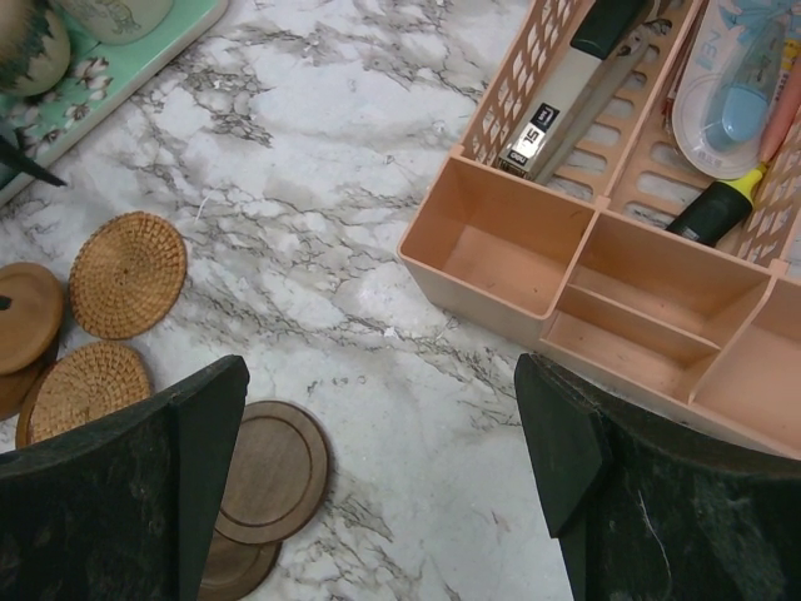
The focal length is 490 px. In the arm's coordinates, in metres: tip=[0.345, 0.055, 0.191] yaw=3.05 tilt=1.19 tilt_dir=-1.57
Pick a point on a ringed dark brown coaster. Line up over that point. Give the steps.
Ringed dark brown coaster: pixel (277, 487)
Where the gripper would land: (448, 412)
Offset right in the picture ≈ -0.110 m
Offset up in the picture ≈ -0.045 m
Picture right, in the arm's axes = (cos(yaw), sin(yaw)) = (cos(3.05), sin(3.05)) = (-0.996, 0.091)
Picture up, in the arm's axes = (-sin(yaw), cos(yaw)) = (-0.091, -0.996)
Move = offset right * picture right + offset up * picture up = -0.110 * (-0.996, 0.091) + (-0.045) * (-0.091, -0.996) = (0.114, 0.035) m
Goal = tip + move = (0.345, 0.055) + (0.114, 0.035) = (0.459, 0.090) m
Distance to move = sqrt(0.114^2 + 0.035^2) = 0.119 m
Lined up to begin with (within 0.02 m)? 0.119 >= 0.02, so no
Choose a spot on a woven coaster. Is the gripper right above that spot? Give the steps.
Woven coaster: pixel (129, 269)
Where the gripper would land: (448, 412)
Offset right in the picture ≈ -0.252 m
Offset up in the picture ≈ 0.117 m
Picture right, in the arm's axes = (cos(yaw), sin(yaw)) = (cos(3.05), sin(3.05)) = (-0.996, 0.091)
Picture up, in the arm's axes = (-sin(yaw), cos(yaw)) = (-0.091, -0.996)
Move = offset right * picture right + offset up * picture up = -0.252 * (-0.996, 0.091) + 0.117 * (-0.091, -0.996) = (0.240, -0.139) m
Goal = tip + move = (0.345, 0.055) + (0.240, -0.139) = (0.585, -0.084) m
Distance to move = sqrt(0.240^2 + (-0.139)^2) = 0.277 m
Lined up (within 0.02 m)? 0.277 >= 0.02, so no
